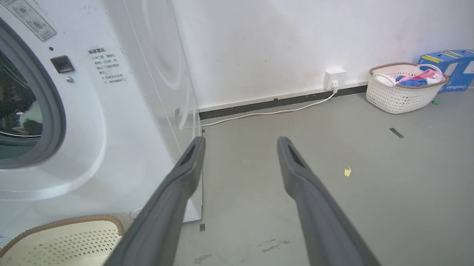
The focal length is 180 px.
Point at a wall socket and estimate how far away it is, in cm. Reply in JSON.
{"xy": [336, 74], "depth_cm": 85.5}
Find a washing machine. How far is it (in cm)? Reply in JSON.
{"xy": [101, 123], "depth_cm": 29.5}
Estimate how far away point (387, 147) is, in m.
0.670
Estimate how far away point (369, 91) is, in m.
0.885
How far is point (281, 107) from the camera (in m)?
0.931
